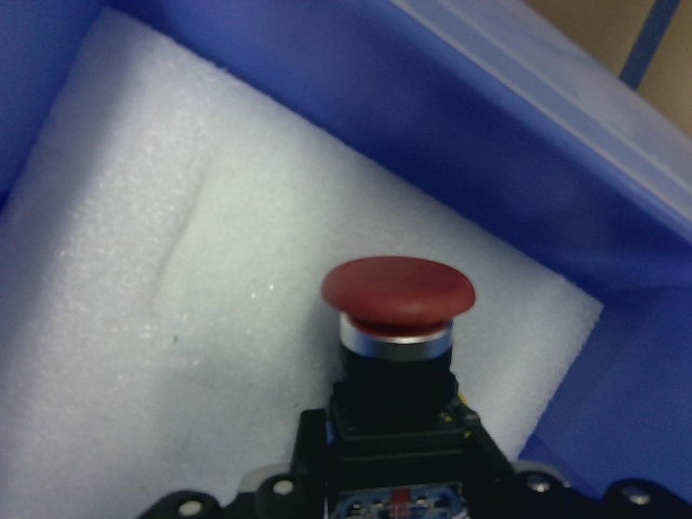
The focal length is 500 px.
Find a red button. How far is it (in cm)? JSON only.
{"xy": [390, 294], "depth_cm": 12.1}
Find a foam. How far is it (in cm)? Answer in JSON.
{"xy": [181, 213], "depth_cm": 12.9}
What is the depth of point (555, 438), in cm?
15.9
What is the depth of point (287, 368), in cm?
14.2
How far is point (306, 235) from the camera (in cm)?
13.9
